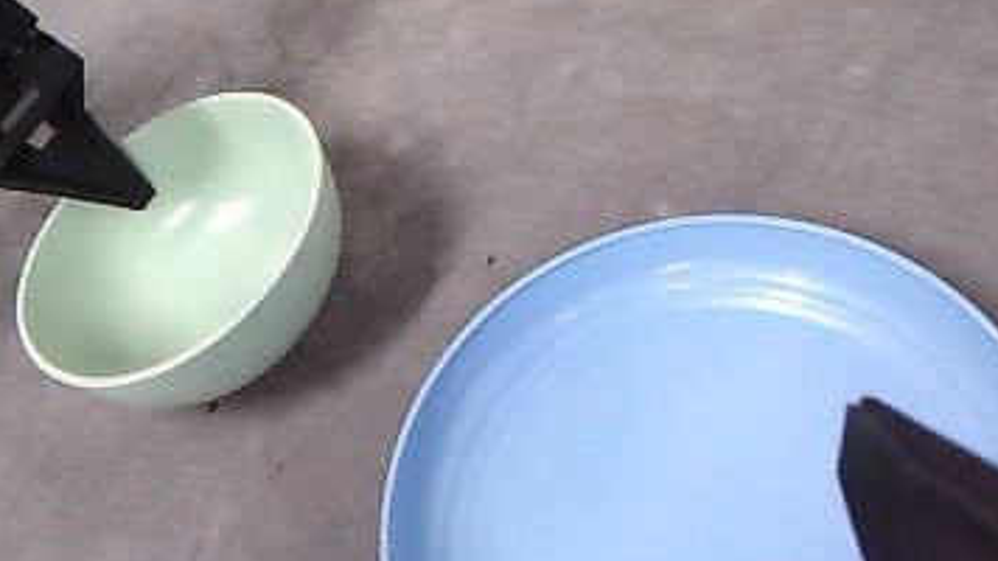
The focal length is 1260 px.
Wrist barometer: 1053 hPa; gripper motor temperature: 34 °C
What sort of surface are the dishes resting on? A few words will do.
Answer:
A mottled grey-brown surface
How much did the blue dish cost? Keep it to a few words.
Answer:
Can't tell from the photo
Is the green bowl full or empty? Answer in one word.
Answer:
Empty
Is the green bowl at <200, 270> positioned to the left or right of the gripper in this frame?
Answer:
Left
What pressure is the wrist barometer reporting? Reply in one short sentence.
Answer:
The wrist barometer reads 1053 hPa.
